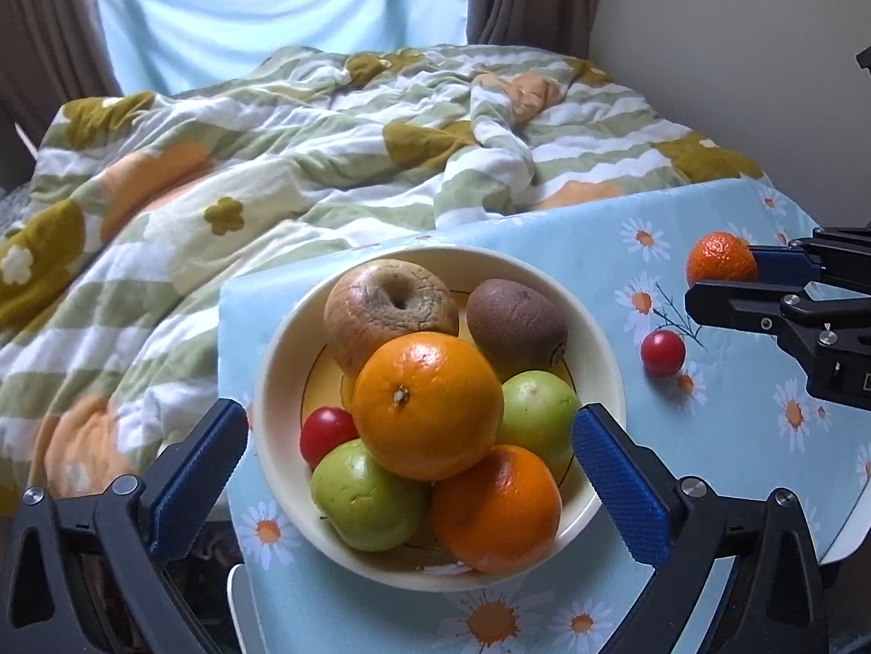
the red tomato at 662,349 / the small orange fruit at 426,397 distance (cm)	18.0
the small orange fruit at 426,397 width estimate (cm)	5.4
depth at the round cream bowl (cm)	14.4
